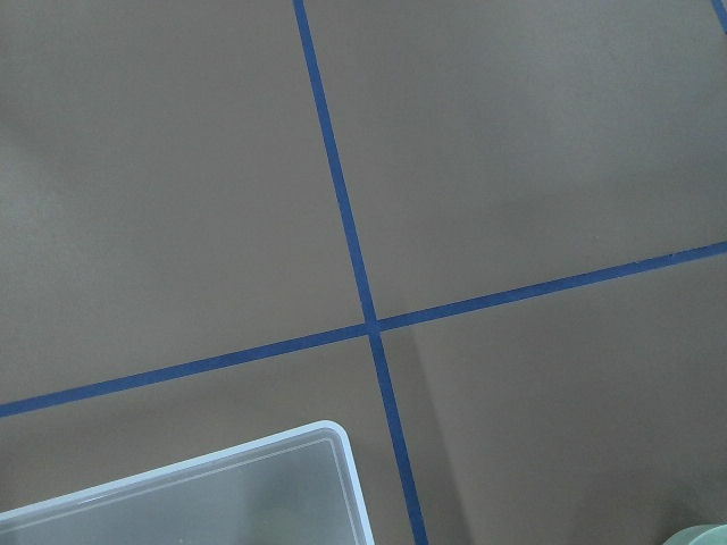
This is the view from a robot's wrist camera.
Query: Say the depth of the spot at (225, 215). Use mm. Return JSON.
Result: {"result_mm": 460}
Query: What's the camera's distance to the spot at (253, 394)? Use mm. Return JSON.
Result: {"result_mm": 427}
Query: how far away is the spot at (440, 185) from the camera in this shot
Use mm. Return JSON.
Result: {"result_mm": 469}
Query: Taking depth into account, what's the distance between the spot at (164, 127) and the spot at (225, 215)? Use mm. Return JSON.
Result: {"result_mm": 103}
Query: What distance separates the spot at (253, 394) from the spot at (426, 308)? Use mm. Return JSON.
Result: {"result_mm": 158}
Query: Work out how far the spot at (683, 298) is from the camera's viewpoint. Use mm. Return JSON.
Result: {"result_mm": 449}
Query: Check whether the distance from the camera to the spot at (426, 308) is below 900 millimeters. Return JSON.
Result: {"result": true}
